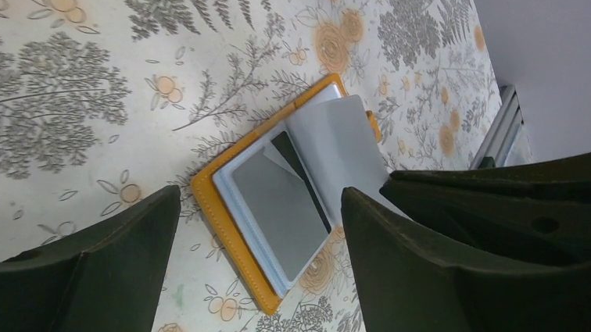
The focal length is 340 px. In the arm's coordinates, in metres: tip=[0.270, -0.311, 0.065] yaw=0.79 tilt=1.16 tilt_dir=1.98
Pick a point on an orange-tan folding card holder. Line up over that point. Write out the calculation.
Orange-tan folding card holder: at (205, 191)
Going straight down, the gripper lands at: (206, 192)
Gap right in the picture ~ -0.001 m
Gap up in the picture ~ 0.001 m
Picture right, in the arm's axes = (cos(yaw), sin(yaw)) = (cos(0.79), sin(0.79)) = (0.704, 0.710)
Picture up, in the arm's axes = (-sin(yaw), cos(yaw)) = (-0.710, 0.704)
Move = gap right * picture right + gap up * picture up = -0.001 * (0.704, 0.710) + 0.001 * (-0.710, 0.704) = (-0.001, 0.000) m
Goal = tip + move = (0.270, -0.311) + (-0.001, 0.000) = (0.269, -0.311) m
Distance to move = sqrt((-0.001)**2 + 0.000**2) = 0.001 m
Lined up already (within 0.02 m)? 0.001 < 0.02, so yes
